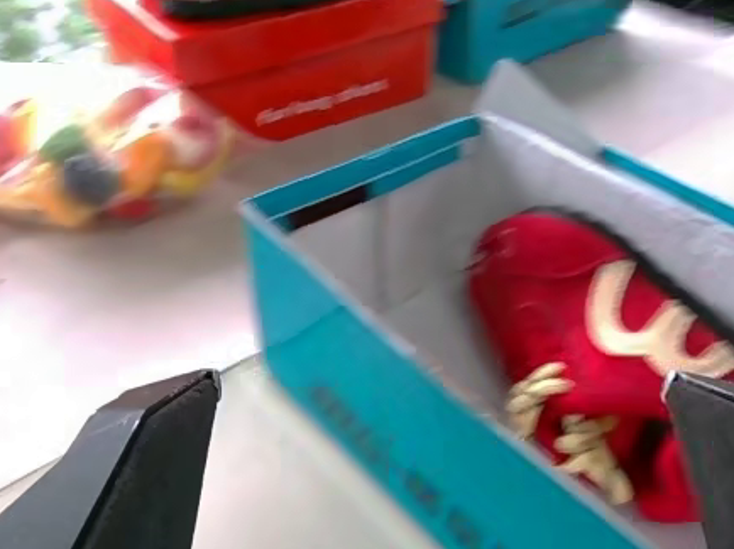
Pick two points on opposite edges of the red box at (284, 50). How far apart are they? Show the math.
Physical span ≈ 20.3 cm
Edge pixels: (117, 59), (434, 42)
Span in pixels = √((434 − 117)² + (59 − 42)²) = 317 px
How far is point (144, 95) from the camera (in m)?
0.338
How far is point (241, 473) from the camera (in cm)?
25.0
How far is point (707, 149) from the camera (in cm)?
43.6
